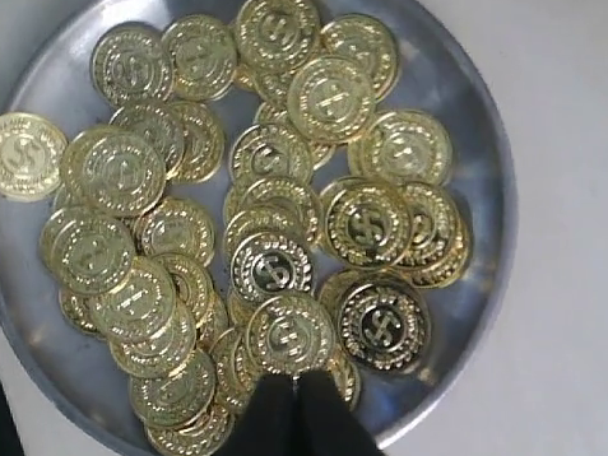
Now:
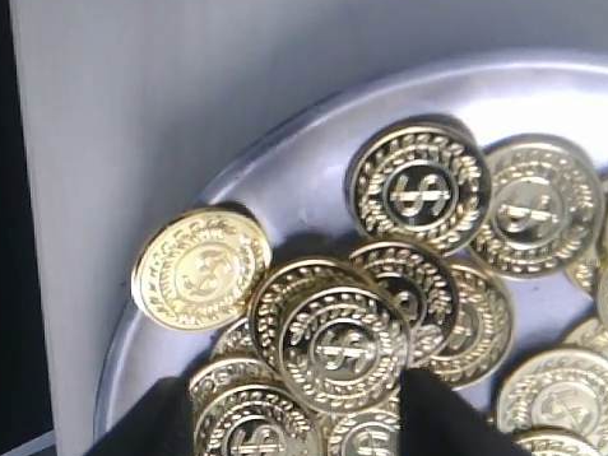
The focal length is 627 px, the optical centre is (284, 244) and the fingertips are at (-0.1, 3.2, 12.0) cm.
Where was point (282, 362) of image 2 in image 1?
[90, 195]
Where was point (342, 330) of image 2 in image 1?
[116, 162]
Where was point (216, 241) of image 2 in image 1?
[20, 133]
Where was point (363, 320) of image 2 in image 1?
[125, 152]
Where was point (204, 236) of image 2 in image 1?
[11, 131]
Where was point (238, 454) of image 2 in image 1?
[82, 261]
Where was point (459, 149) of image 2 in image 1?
[138, 37]
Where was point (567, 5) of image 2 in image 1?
out of view
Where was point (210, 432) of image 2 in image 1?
[61, 257]
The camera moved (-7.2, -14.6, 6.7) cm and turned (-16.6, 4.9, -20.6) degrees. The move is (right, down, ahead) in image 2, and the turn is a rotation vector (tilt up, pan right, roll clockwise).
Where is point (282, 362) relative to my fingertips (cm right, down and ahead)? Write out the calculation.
Match in image 1: (90, 195)
Lens distortion: small
Without the rotation = (90, 195) rotated by (16.6, -4.9, 20.6) degrees = (79, -84)
Parallax in y = -84 − 362 = -446 px
Pixels from centre = -84 − 244 = -328 px
Depth = (focal length × move down − pixels from centre × move ahead) ÷ parallax = (627 × (-14.6) − (-328) × 6.7) ÷ (-446) = (-9154.2 − (-2197.6)) ÷ (-446) = -6956.6 ÷ (-446) = 15.6 cm
Right of the camera = (x − centre x) × depth ÷ focal length = (282 − 284) × 15.6 ÷ 627 = 0.0 cm
Down from the camera = (y − centre y) × depth ÷ focal length = (362 − 244) × 15.6 ÷ 627 = 2.9 cm
Offset = (right, down, depth) − fingertips = (0.0, 2.9, 15.6) − (-0.1, 3.2, 12.0) = (0.1, -0.3, 3.6) cm
Between the fingers? no
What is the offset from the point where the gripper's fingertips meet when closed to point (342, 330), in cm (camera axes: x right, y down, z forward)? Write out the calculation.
Match in image 1: (116, 162)
Lens distortion: small
Without the rotation = (116, 162) rotated by (16.6, -4.9, 20.6) degrees = (118, -111)
Parallax in y = -111 − 330 = -441 px
Pixels from centre = -111 − 244 = -355 px
Depth = (focal length × move down − pixels from centre × move ahead) ÷ parallax = (627 × (-14.6) − (-355) × 6.7) ÷ (-441) = (-9154.2 − (-2378.5)) ÷ (-441) = -6775.7 ÷ (-441) = 15.4 cm
Right of the camera = (x − centre x) × depth ÷ focal length = (342 − 284) × 15.4 ÷ 627 = 1.4 cm
Down from the camera = (y − centre y) × depth ÷ focal length = (330 − 244) × 15.4 ÷ 627 = 2.1 cm
Offset = (right, down, depth) − fingertips = (1.4, 2.1, 15.4) − (-0.1, 3.2, 12.0) = (1.5, -1.1, 3.4) cm
Between the fingers? no
